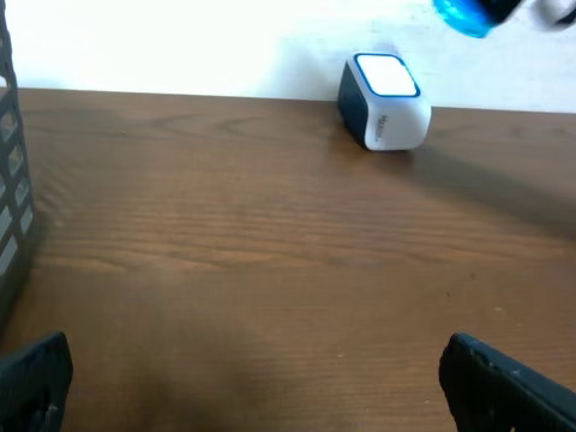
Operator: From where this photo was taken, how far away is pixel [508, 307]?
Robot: 12.9 in
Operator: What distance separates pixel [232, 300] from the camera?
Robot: 11.2 in
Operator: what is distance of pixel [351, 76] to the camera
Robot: 19.7 in
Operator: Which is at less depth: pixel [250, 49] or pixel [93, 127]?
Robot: pixel [93, 127]
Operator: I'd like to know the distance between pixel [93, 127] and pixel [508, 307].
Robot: 18.2 in
